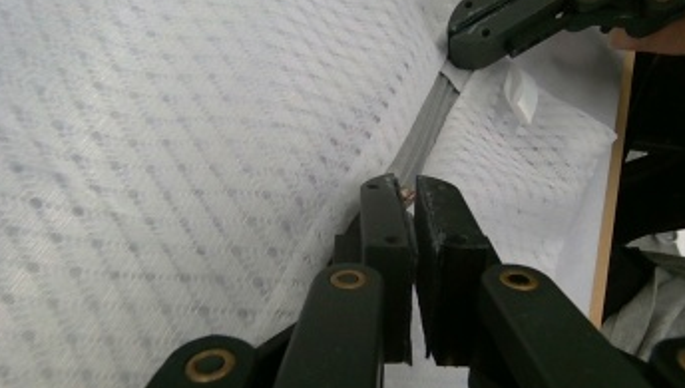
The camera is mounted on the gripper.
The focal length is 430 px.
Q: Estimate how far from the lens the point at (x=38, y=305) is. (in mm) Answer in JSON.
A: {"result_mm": 92}
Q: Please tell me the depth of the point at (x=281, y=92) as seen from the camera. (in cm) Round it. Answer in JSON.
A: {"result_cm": 13}
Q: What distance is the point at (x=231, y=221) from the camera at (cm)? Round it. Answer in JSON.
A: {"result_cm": 12}
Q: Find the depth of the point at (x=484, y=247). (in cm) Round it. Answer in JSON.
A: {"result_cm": 8}
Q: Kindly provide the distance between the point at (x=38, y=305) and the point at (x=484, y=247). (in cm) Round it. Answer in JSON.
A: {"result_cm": 9}
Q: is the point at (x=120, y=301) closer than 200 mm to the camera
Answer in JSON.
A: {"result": true}
